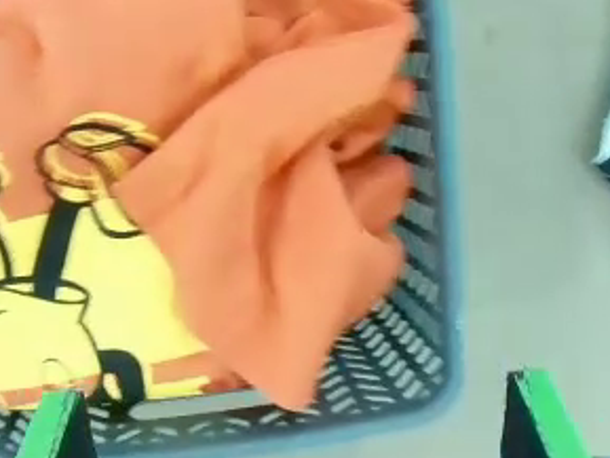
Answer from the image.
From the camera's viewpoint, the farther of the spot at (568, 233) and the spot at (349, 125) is the spot at (568, 233).
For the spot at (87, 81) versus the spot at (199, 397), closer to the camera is the spot at (87, 81).
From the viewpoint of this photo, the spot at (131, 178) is 30.2cm away.
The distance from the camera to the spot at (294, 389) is 31.3cm.
